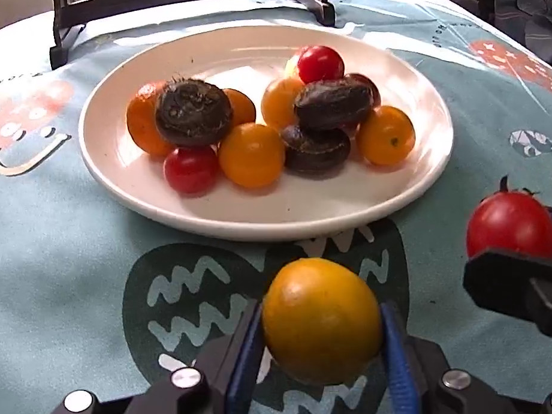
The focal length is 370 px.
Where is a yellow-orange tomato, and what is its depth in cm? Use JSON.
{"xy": [252, 152], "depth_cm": 19.0}
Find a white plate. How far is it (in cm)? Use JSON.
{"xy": [241, 57], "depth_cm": 31.2}
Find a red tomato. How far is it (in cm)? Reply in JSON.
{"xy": [515, 220], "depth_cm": 9.1}
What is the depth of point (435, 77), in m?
0.332
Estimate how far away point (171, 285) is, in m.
0.162
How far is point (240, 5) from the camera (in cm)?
45.2
